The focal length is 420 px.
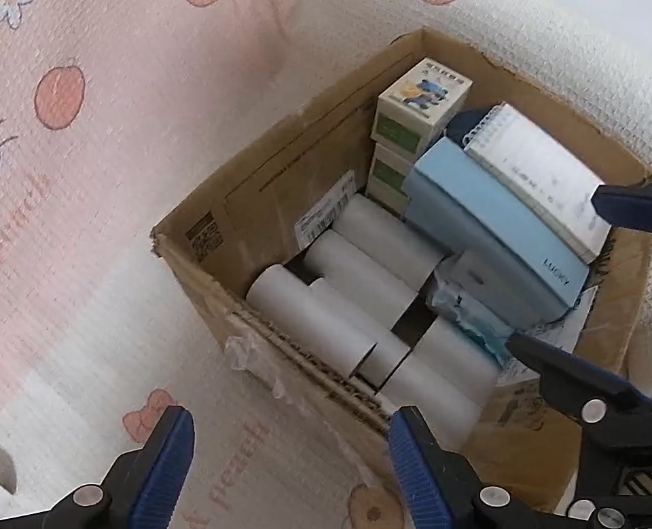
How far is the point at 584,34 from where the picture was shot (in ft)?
0.828

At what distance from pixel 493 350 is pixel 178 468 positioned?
26.9cm

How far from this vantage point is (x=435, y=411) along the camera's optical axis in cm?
29.5

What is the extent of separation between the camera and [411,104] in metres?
0.285

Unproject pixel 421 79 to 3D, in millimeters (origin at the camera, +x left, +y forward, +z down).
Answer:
(-76, 302, -147)

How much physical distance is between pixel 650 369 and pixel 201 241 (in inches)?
17.61

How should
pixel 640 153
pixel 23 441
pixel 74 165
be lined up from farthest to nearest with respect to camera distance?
pixel 74 165 > pixel 23 441 > pixel 640 153

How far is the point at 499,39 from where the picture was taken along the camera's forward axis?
283 mm

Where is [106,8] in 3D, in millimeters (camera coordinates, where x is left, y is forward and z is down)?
(208, 315, -262)

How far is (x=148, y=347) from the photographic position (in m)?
0.356

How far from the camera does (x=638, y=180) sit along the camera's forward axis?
26.1 cm

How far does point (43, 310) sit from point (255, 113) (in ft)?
1.072

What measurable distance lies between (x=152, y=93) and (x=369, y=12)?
24.0cm

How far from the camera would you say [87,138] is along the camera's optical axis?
37.0 cm

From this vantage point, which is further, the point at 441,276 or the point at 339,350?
the point at 441,276

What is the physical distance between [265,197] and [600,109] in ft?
0.876

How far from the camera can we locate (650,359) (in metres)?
0.332

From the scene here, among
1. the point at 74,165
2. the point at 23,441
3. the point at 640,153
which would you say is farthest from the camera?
the point at 74,165

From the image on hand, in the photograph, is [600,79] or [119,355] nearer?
[600,79]

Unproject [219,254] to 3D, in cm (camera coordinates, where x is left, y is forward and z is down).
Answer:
(6.5, 25.0, -0.7)

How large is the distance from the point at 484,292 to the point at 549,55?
20.1 centimetres

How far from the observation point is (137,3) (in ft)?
1.108

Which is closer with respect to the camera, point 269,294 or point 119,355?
point 269,294
